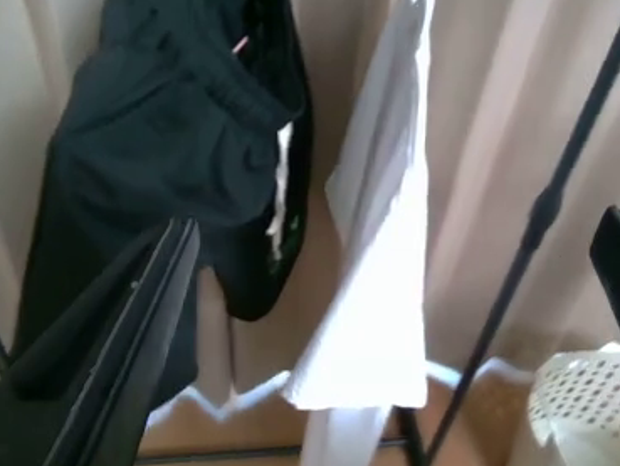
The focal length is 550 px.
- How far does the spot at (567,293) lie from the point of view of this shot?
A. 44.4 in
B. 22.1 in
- A
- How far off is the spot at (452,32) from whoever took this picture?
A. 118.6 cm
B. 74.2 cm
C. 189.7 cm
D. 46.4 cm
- B
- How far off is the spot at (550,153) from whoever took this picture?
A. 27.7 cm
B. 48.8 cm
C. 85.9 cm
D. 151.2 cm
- C
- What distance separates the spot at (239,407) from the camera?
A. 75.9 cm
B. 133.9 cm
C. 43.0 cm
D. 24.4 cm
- B
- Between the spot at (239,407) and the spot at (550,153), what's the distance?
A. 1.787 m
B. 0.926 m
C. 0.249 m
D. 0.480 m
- B
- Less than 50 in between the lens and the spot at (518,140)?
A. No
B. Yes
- B
